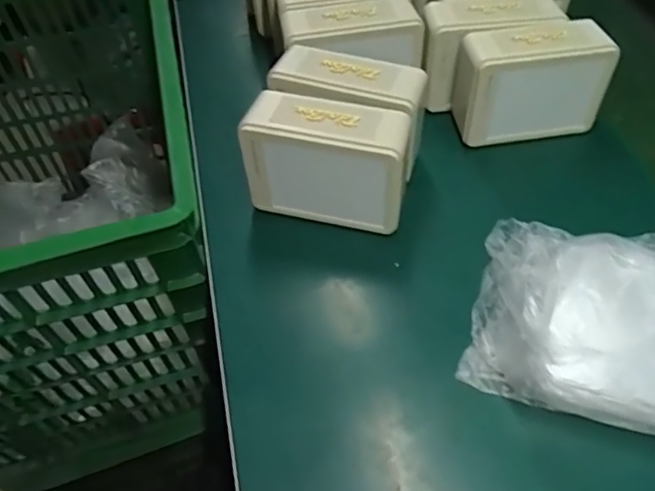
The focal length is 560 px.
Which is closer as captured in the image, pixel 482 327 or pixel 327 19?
pixel 482 327

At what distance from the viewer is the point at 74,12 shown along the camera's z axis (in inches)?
30.71

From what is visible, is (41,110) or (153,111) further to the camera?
(153,111)

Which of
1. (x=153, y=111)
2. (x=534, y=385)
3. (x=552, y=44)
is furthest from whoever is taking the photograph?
(x=153, y=111)

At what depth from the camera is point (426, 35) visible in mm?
517

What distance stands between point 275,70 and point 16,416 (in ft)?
1.56

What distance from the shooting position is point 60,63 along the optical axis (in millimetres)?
836

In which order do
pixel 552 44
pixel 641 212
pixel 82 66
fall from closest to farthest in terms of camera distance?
1. pixel 552 44
2. pixel 641 212
3. pixel 82 66

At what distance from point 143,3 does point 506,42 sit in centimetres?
55.6

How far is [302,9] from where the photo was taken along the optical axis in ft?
1.79

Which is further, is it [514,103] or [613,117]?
[613,117]

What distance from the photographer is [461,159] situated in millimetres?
584

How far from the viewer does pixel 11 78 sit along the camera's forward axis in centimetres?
82.5

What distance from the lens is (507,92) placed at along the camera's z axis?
0.51m

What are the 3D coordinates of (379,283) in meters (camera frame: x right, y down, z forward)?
(0.049, 0.035, 0.519)

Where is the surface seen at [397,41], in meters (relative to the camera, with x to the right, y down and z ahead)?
(0.070, -0.202, 0.536)

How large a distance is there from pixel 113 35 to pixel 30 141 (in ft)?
0.69

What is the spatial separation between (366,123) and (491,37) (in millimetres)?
167

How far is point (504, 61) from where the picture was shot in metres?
0.48

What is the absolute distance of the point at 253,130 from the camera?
45.5 cm

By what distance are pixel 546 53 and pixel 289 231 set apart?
287mm

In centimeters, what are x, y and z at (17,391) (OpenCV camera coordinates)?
(-32.2, 15.1, 60.4)

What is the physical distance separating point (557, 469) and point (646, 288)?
180 mm
